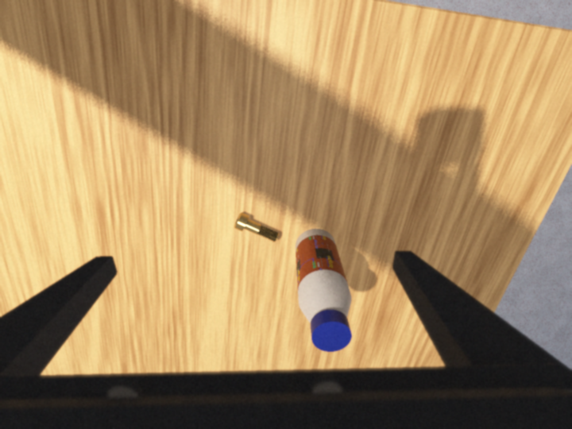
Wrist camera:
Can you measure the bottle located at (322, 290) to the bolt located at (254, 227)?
10.8 cm
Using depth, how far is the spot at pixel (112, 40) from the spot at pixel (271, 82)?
14.0 cm
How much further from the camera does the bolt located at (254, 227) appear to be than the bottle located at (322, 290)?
7.4 cm
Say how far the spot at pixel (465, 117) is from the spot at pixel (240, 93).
21.4 cm
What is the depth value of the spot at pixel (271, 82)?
28.1 cm
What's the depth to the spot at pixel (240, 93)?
28.5 cm
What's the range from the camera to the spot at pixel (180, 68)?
27.6 cm
